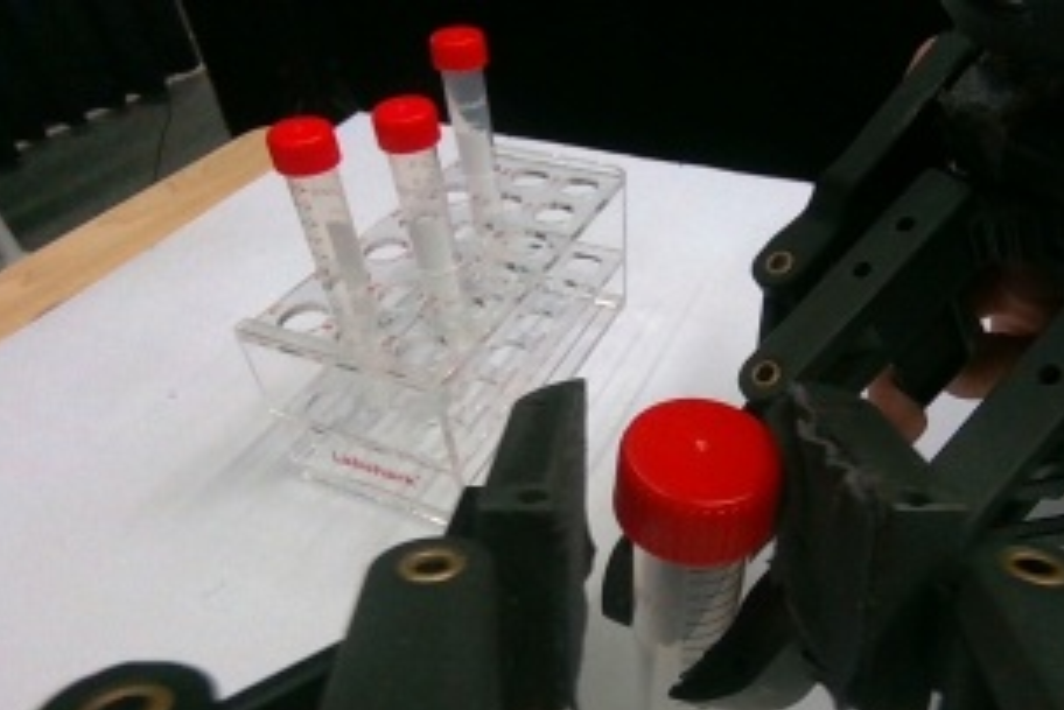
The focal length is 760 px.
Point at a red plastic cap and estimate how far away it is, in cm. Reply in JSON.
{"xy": [407, 117], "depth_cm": 24.2}
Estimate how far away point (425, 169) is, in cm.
25.4
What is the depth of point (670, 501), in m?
0.09
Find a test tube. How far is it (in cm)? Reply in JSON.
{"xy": [299, 138], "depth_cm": 23.3}
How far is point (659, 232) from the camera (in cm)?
43.3
